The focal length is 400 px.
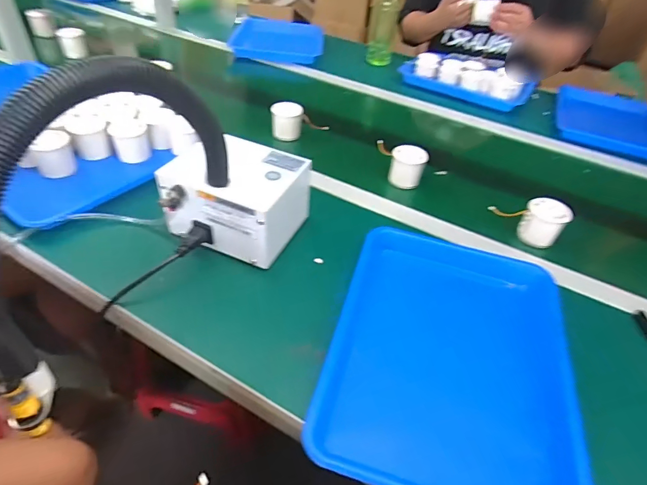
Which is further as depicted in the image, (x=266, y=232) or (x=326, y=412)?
(x=266, y=232)

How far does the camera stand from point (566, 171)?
880 millimetres

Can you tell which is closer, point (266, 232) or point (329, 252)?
point (266, 232)

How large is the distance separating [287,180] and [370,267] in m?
0.154

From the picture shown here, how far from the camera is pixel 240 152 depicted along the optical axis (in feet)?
1.806

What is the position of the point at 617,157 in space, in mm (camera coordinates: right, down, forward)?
(585, -169, 797)

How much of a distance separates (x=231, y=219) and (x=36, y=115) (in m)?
0.244

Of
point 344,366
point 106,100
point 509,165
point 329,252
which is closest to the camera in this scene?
point 344,366

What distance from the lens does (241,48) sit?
1135 millimetres

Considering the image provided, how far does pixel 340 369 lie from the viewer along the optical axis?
1.420 feet

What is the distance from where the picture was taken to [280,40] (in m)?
1.181

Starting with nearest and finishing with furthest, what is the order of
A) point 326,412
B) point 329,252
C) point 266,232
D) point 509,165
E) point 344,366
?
point 326,412 < point 344,366 < point 266,232 < point 329,252 < point 509,165

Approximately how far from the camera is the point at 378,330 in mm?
492

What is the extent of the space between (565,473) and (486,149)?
2.972ft

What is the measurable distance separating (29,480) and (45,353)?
19.91 inches

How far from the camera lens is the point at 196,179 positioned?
499 millimetres

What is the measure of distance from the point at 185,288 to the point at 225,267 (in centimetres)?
6.3

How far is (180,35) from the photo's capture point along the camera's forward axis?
123.1 centimetres

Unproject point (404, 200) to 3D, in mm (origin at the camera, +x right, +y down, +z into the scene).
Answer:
(147, -76, 730)

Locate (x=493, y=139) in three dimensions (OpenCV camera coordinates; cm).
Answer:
(45.8, -27.7, 108.0)

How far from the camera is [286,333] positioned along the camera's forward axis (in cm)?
54.4

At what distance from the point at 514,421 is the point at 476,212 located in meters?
0.356

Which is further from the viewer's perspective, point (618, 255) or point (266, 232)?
point (618, 255)
